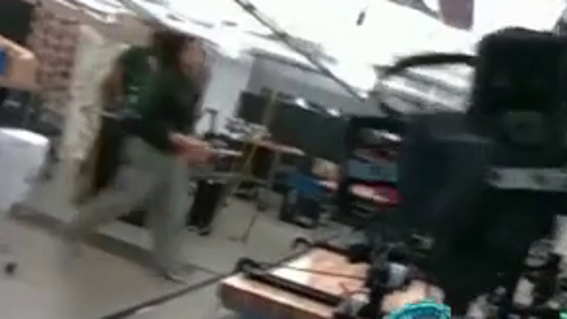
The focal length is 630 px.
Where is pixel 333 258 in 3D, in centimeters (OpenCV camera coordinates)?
(19.3, 37.4, 236.4)

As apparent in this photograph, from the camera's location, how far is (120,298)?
4.07 metres

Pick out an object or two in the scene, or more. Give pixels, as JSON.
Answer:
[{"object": "person", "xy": [157, 130]}]

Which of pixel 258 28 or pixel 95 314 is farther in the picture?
pixel 258 28

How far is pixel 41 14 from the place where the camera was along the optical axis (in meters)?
5.85

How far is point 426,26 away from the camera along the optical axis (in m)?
5.60

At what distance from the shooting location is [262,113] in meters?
5.95

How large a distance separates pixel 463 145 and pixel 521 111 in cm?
5.9

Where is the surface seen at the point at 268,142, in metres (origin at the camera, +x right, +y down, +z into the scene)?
(-0.120, -0.150, 5.954)

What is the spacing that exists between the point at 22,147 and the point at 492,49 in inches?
216.62

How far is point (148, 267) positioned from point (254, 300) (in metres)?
3.33

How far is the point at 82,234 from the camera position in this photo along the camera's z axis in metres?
5.31

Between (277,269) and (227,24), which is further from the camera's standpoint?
(227,24)

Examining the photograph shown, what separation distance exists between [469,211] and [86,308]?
3.79 m

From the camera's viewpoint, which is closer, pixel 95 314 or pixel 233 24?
pixel 95 314

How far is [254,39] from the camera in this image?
590.6cm

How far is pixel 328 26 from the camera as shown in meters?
5.77

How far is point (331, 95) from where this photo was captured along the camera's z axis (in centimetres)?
582.5
